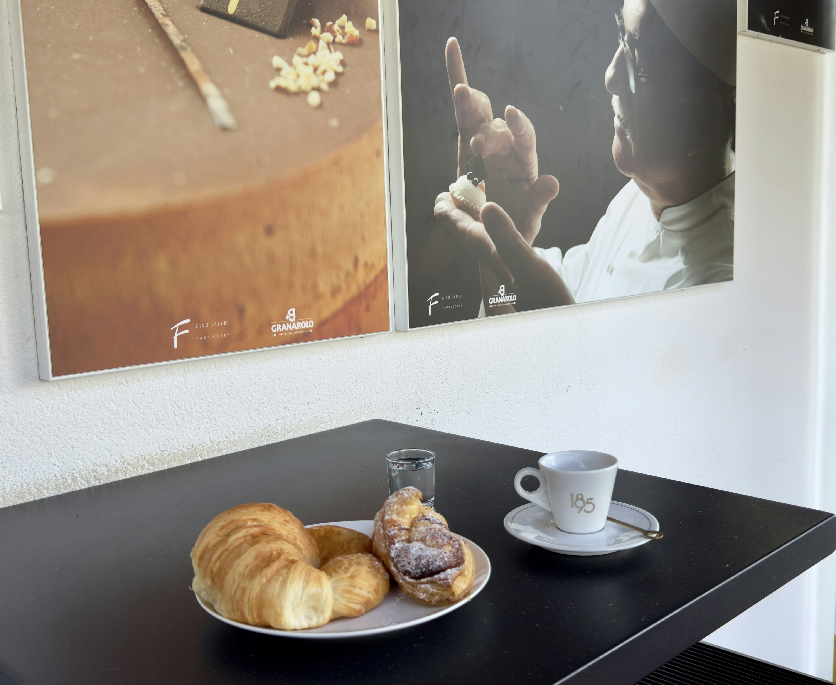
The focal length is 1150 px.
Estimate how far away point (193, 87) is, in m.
1.21
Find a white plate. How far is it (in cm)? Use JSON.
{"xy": [383, 611], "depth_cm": 80.5}
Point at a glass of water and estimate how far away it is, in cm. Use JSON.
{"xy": [413, 472], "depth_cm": 101.4}
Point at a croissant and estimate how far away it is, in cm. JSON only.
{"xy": [283, 569], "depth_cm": 78.0}
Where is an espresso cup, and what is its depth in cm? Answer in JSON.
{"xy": [573, 488], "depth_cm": 91.9}
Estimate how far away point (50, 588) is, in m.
0.91
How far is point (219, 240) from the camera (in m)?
1.24
